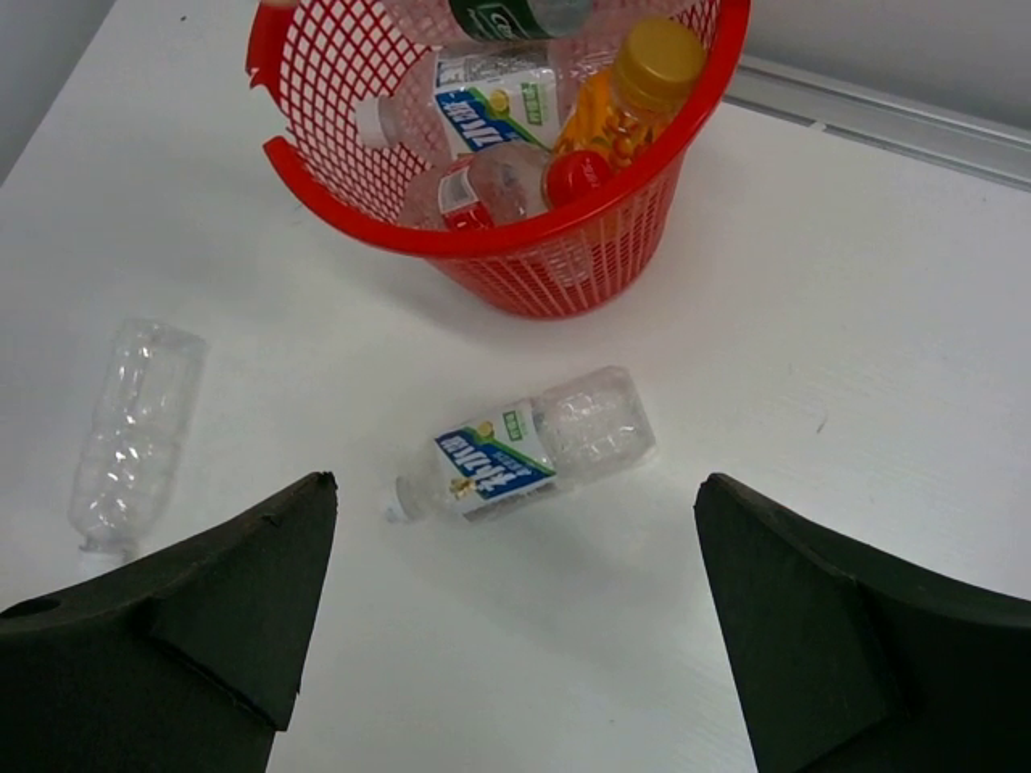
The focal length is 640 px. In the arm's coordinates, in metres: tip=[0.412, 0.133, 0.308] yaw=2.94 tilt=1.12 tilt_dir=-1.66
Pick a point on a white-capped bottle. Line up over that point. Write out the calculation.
White-capped bottle: at (571, 435)
Where the gripper would land: (623, 533)
Offset right in the picture ≈ -0.026 m
Offset up in the picture ≈ 0.061 m
Picture right, in the arm's axes = (cos(yaw), sin(yaw)) = (cos(2.94), sin(2.94)) = (-0.980, 0.200)
Picture up, in the arm's axes = (-sin(yaw), cos(yaw)) = (-0.200, -0.980)
Move = offset right * picture right + offset up * picture up = -0.026 * (-0.980, 0.200) + 0.061 * (-0.200, -0.980) = (0.013, -0.065) m
Target = tip + move = (0.412, 0.133) + (0.013, -0.065) = (0.425, 0.068) m
Distance to move = sqrt(0.013^2 + (-0.065)^2) = 0.066 m
Lined up before the move (within 0.02 m)? 0.066 >= 0.02, so no
